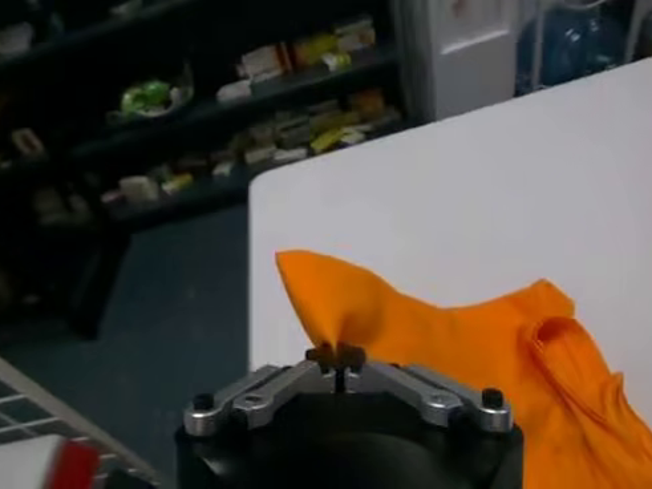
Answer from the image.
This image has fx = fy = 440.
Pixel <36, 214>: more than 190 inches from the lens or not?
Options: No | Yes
No
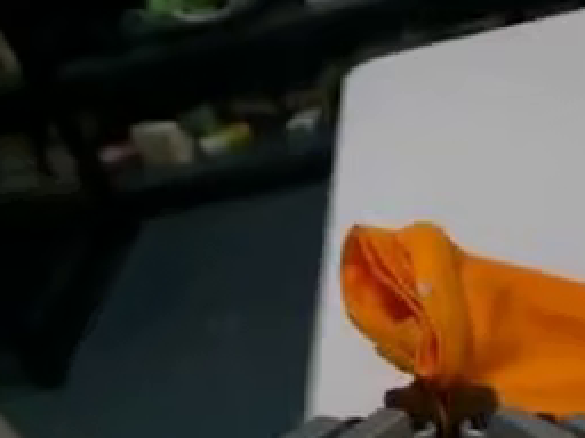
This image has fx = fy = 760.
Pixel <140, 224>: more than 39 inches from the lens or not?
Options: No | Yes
Yes
